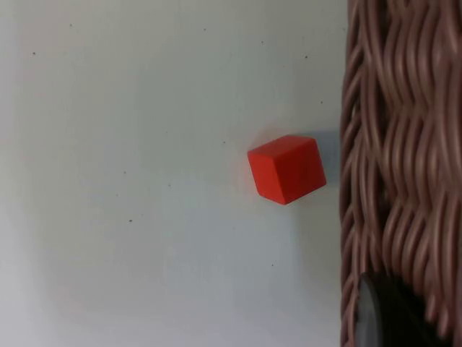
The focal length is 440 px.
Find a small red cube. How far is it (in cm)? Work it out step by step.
Location: (286, 168)
Endpoints: (254, 179), (321, 159)
Size in the image = sqrt((321 - 254)^2 + (179 - 159)^2) = 70 px
Physical size: about 3.9 cm
Distance from the camera = focal length * physical size / size in the image = 440 * 3.9 / 70 = 24.5 cm
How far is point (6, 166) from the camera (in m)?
0.204
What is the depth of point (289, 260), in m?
0.280
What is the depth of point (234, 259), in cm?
26.3
